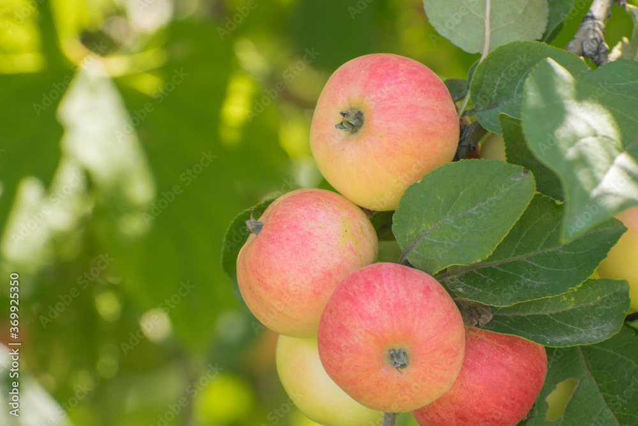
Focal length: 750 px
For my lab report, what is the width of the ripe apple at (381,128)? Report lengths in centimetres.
Roughly 6.0 centimetres.
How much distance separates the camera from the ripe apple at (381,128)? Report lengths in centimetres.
Roughly 29.6 centimetres.
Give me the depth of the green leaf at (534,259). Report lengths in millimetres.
Roughly 281 millimetres.
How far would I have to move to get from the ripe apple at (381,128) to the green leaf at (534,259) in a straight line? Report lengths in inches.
Roughly 3.0 inches.
